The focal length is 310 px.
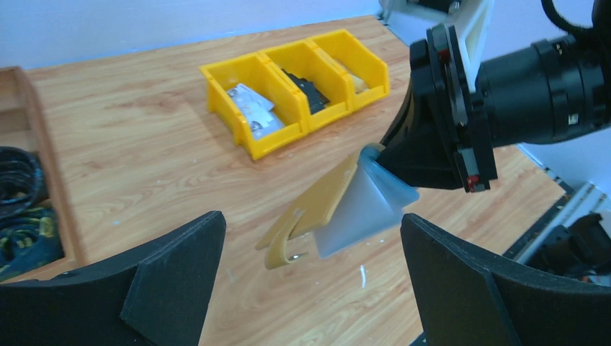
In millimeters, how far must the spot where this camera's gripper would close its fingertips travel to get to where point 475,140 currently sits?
109

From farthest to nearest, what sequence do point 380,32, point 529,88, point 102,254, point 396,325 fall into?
1. point 380,32
2. point 396,325
3. point 102,254
4. point 529,88

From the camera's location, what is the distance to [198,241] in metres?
0.119

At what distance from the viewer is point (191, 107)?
571 millimetres

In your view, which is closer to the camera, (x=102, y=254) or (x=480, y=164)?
(x=480, y=164)

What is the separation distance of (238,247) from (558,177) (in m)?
0.782

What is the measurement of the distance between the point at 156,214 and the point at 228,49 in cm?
41.8

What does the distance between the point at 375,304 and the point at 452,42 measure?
384 mm

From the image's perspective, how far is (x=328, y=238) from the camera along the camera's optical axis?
0.898ft

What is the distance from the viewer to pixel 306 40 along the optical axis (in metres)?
0.643

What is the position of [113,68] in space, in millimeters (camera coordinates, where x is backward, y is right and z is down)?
(-577, -371, -201)

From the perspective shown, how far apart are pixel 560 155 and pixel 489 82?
781 mm

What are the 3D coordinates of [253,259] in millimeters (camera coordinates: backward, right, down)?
(-444, -83, 119)

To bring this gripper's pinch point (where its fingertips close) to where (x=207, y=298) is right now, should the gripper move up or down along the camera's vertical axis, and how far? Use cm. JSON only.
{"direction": "down", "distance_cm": 3.2}

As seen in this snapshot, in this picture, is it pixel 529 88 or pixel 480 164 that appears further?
pixel 480 164

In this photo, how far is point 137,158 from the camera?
0.488 meters

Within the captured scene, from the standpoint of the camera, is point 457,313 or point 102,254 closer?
point 457,313

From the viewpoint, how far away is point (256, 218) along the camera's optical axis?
48.1 cm

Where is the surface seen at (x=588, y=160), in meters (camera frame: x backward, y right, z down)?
(-0.724, 0.653, -0.037)

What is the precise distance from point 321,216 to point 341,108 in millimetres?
440

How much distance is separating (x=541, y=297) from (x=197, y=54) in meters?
0.721

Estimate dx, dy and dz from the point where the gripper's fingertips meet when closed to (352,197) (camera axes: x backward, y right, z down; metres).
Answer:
(-0.101, 0.034, -0.002)

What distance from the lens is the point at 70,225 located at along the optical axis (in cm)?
38.9

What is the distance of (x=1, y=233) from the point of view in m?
0.347

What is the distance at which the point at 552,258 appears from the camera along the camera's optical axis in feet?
1.771

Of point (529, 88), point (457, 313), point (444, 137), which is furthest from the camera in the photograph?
point (444, 137)

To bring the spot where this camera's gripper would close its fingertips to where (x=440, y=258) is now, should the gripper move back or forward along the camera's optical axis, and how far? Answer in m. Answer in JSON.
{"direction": "back", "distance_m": 0.049}
